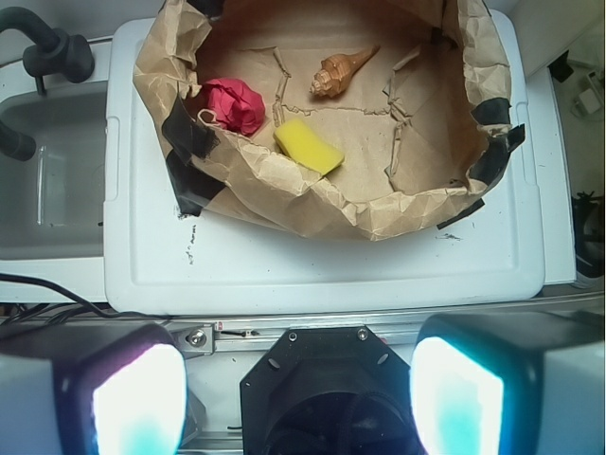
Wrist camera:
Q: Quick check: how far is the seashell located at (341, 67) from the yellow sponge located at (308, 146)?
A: I get 0.077 m.
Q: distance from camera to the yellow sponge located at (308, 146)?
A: 0.251 m or so.
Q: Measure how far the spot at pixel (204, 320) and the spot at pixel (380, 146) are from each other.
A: Around 0.214 m, point to point.
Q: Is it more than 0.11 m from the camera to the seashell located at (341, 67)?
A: yes
